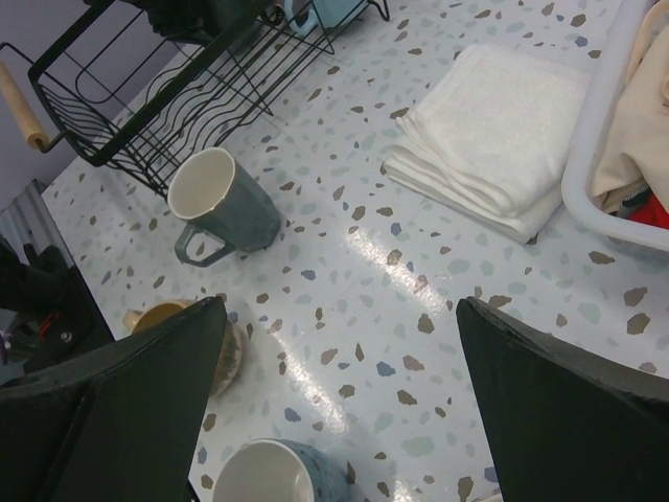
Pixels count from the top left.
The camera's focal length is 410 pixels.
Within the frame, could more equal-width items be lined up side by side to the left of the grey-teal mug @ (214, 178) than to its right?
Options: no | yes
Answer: no
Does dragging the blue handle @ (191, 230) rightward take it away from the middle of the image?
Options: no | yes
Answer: no
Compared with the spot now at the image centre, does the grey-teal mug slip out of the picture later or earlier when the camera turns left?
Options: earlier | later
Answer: later
